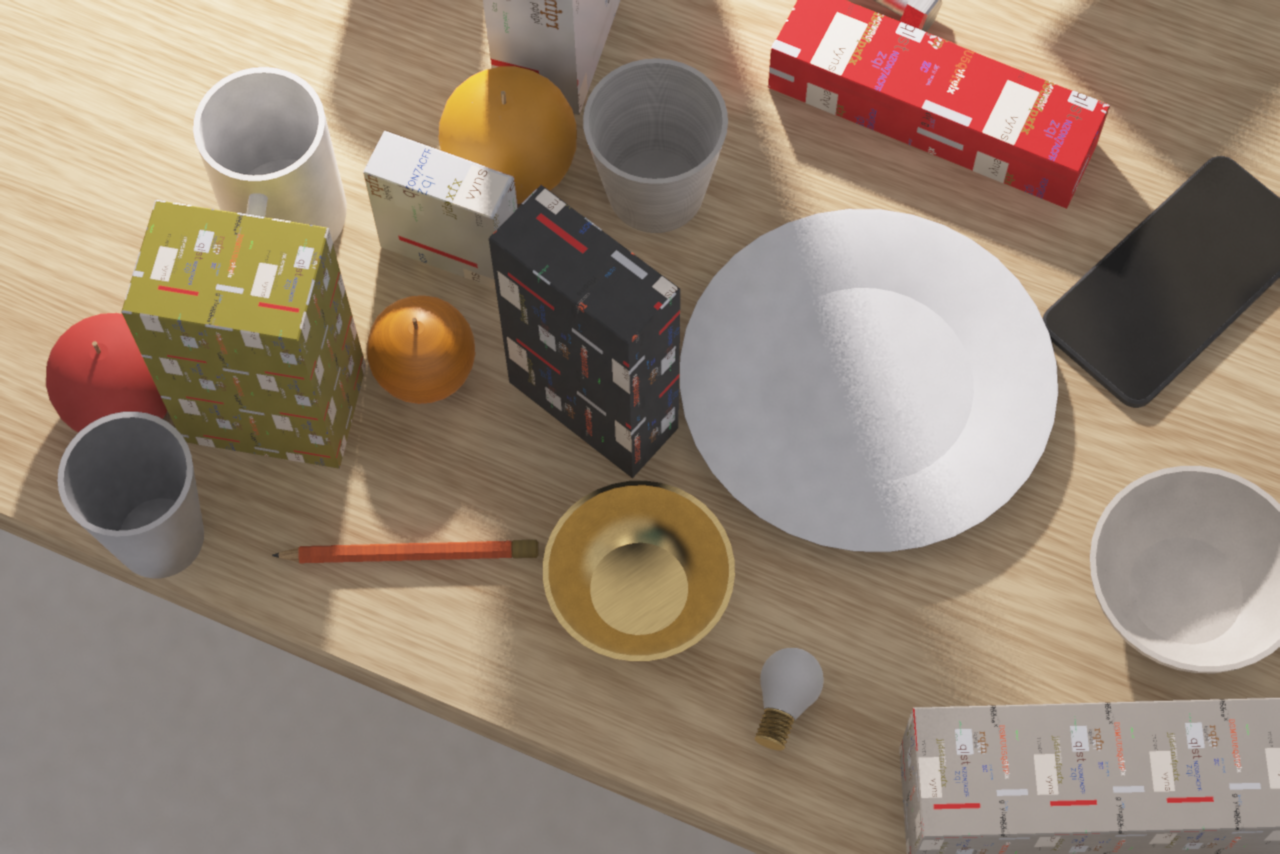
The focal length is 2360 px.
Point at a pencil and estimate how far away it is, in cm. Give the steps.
Pixel: (412, 551)
Opposite edges: (272, 554), (538, 548)
Size in the image = sqrt((538 - 272)^2 + (554 - 548)^2) = 266 px
Real size ≈ 14.4 cm
Depth = focal length * real size / size in the image = 2360 * 14.4 / 266 = 127.8 cm
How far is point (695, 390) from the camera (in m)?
1.303
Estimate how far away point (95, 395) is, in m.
1.256
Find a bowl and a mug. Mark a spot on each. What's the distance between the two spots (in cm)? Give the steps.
Bowl: at (1191, 568), depth ≈ 126.9 cm
Mug: at (269, 141), depth ≈ 135.5 cm
Gap in the image plane ≈ 56.3 cm
Depth gap = 135.5 - 126.9 = 8.6 cm
Distance = sqrt(gap in the image plane^2 + depth gap^2) = sqrt(56.3^2 + 8.6^2) = 57.0 cm
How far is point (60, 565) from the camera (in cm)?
204.8
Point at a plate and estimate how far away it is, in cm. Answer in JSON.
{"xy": [868, 380], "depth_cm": 131.6}
